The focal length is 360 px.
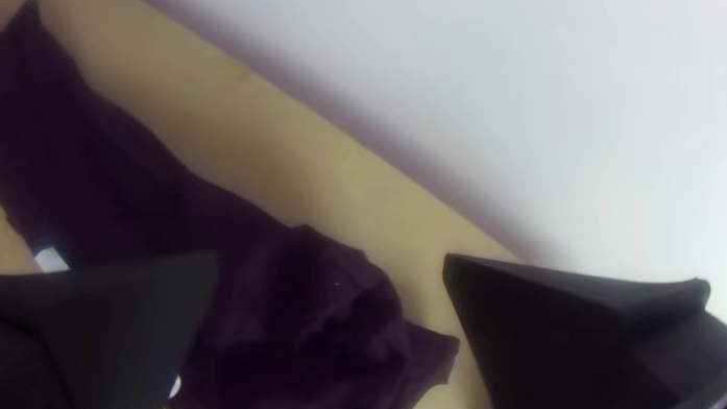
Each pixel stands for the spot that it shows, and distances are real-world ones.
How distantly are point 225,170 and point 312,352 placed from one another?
174mm

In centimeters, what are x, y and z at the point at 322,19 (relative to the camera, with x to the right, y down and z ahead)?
(-4.7, -22.4, 39.2)

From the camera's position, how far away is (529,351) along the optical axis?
0.07 metres

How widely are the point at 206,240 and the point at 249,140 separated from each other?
13.8 centimetres

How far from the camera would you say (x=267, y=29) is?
1.440ft

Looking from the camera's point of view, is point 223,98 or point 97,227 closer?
point 97,227

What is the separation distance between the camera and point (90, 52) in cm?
29.2

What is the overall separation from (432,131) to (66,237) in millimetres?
419

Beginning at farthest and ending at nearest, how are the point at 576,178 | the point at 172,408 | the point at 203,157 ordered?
the point at 576,178, the point at 203,157, the point at 172,408

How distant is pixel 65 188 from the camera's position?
219 millimetres

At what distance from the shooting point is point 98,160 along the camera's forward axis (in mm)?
234

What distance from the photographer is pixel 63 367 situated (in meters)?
0.04

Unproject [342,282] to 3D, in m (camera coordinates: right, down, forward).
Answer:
(-0.013, 0.050, 0.227)

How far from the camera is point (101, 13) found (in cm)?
31.7

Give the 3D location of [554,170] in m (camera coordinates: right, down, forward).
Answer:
(0.237, -0.037, 0.398)

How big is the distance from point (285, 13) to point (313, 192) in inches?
10.08

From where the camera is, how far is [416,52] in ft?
1.23

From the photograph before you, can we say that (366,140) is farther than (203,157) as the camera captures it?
Yes

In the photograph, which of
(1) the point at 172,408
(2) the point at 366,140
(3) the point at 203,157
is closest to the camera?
(1) the point at 172,408

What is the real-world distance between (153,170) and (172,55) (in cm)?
18.2

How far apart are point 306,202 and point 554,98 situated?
0.28 m

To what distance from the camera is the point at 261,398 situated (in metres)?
0.19

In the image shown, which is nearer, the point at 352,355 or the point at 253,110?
the point at 352,355
